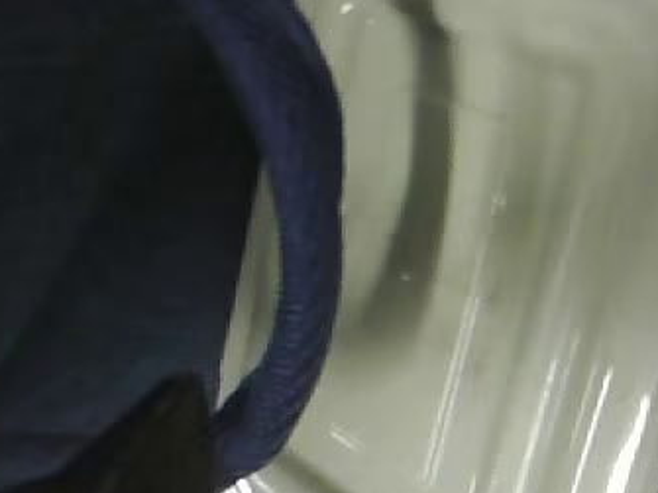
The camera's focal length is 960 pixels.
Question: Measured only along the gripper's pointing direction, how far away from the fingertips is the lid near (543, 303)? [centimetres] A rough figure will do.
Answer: Estimated 5 centimetres.

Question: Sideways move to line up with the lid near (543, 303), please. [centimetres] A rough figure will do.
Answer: Looks like 2 centimetres right.

